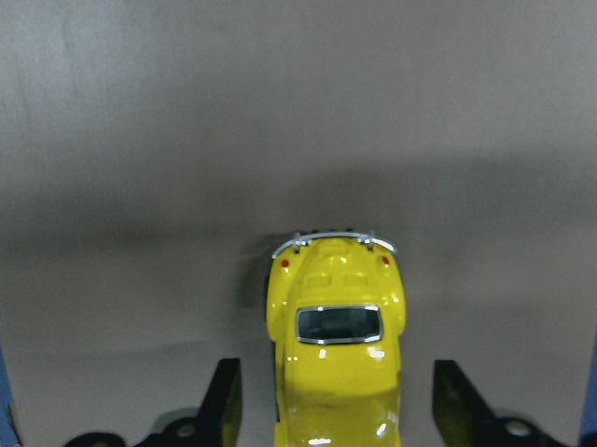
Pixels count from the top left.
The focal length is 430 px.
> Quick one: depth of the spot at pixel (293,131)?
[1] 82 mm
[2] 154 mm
2
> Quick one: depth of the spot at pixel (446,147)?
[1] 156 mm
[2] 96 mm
1
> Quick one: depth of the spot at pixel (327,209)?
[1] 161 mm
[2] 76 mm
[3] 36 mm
1
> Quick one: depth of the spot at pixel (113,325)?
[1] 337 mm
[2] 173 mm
2
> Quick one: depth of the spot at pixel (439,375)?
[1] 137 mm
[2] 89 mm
1
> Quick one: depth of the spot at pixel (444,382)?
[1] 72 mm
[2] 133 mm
2
